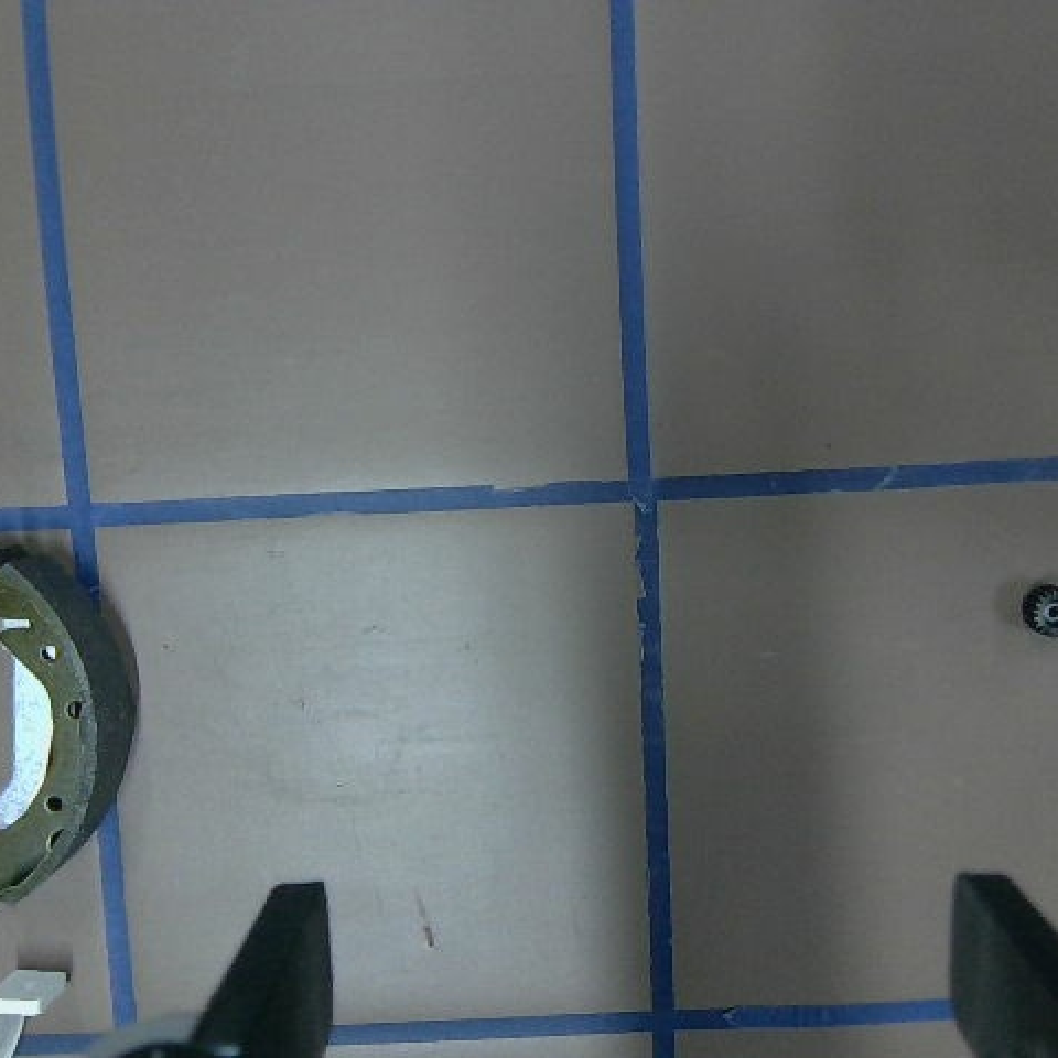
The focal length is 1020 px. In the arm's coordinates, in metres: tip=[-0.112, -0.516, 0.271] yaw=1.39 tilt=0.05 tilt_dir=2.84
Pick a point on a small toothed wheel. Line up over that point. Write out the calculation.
Small toothed wheel: pixel (1050, 607)
Spot straight below the gripper: (585, 626)
Error right in the image ≈ 0.197 m
Error up in the image ≈ 0.006 m
Image right, in the arm's axes = (cos(yaw), sin(yaw)) = (cos(1.39), sin(1.39)) = (0.180, 0.984)
Image up, in the arm's axes = (-sin(yaw), cos(yaw)) = (-0.984, 0.180)
Move = error right * image right + error up * image up = 0.197 * (0.180, 0.984) + 0.006 * (-0.984, 0.180) = (0.030, 0.195) m
Target = tip + move = (-0.112, -0.516) + (0.030, 0.195) = (-0.082, -0.321) m
Distance to move = sqrt(0.030^2 + 0.195^2) = 0.197 m
Lined up before moving (within 0.02 m)? 0.197 >= 0.02, so no
